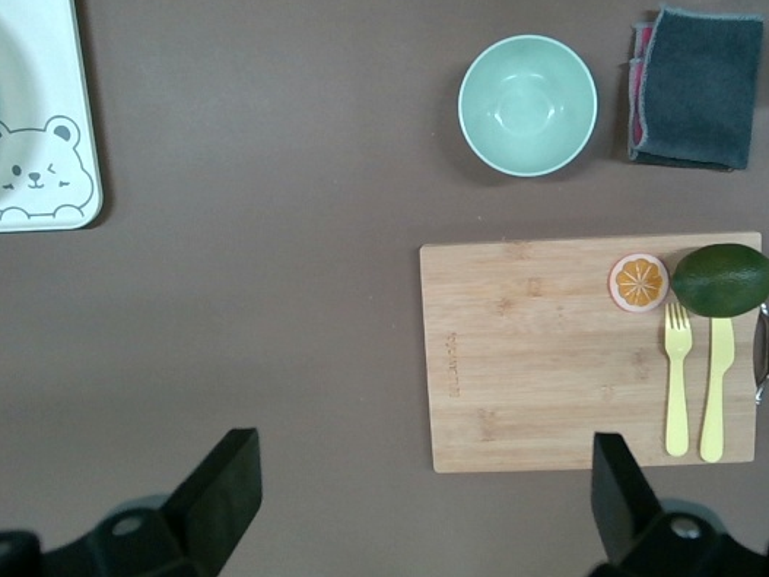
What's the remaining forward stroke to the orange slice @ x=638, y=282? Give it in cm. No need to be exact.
38 centimeters forward.
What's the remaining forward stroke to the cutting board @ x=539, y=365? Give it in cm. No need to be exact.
39 centimeters forward.
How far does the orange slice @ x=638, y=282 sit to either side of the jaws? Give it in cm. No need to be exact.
Best guess: 18 centimeters right.
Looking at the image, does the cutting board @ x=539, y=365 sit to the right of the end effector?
Yes.
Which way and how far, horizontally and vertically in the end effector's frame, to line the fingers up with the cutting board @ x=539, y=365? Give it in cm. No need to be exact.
You'd move 8 centimeters right and 11 centimeters down.
